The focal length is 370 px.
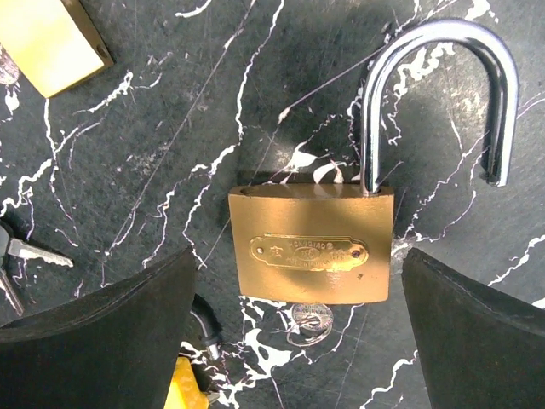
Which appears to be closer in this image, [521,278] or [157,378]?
[157,378]

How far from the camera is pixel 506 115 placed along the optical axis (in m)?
0.13

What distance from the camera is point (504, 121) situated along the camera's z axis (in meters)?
0.13

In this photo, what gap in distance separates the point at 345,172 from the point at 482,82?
6.0cm

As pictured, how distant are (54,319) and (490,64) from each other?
14.9 centimetres

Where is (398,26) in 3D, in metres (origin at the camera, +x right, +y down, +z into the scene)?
(0.045, -0.063, 0.127)

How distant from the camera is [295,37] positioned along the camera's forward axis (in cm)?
13.6

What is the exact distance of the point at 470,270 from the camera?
157 mm

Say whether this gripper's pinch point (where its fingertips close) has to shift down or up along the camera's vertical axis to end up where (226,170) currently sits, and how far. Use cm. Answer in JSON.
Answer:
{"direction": "up", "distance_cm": 3.5}

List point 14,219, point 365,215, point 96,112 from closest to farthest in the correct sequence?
point 365,215 < point 96,112 < point 14,219

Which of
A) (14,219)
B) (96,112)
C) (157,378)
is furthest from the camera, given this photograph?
(14,219)

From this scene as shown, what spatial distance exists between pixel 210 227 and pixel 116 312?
0.293 ft

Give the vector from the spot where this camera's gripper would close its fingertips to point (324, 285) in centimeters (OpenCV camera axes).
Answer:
(1.2, 1.4, 0.6)

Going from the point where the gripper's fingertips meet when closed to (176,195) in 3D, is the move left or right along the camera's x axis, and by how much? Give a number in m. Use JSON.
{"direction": "left", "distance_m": 0.054}

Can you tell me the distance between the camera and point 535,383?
0.06 m

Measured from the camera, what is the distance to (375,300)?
0.15 m

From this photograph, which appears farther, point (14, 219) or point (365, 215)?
point (14, 219)

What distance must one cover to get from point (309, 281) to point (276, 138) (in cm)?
6.1

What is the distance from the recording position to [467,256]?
154 millimetres

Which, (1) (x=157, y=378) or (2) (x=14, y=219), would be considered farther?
(2) (x=14, y=219)

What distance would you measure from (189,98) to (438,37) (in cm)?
9.7

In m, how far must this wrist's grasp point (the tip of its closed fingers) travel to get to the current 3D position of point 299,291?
0.02

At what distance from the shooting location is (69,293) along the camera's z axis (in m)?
0.21

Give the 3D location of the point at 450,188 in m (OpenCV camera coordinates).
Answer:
(0.073, -0.006, 0.145)

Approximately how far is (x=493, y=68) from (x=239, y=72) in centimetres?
9.3

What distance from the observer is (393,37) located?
126mm

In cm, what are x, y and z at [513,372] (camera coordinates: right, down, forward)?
(4.7, 3.3, 6.7)
